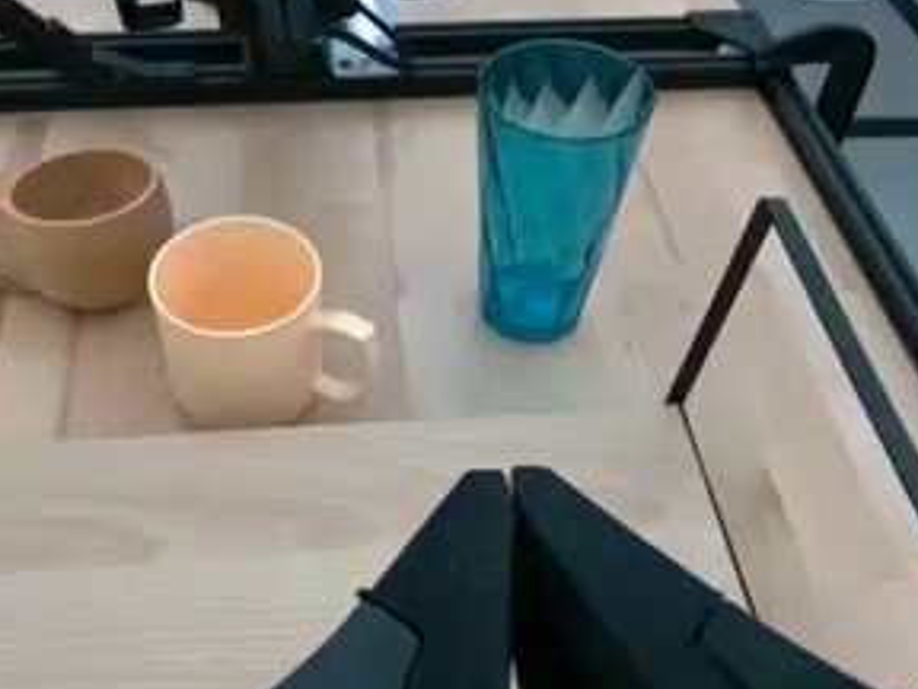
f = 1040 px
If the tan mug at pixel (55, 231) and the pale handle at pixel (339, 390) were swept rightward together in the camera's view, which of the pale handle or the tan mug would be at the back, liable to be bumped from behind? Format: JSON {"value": "the tan mug"}
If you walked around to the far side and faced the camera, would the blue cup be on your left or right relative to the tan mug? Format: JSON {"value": "left"}
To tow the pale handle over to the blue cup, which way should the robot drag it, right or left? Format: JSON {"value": "right"}
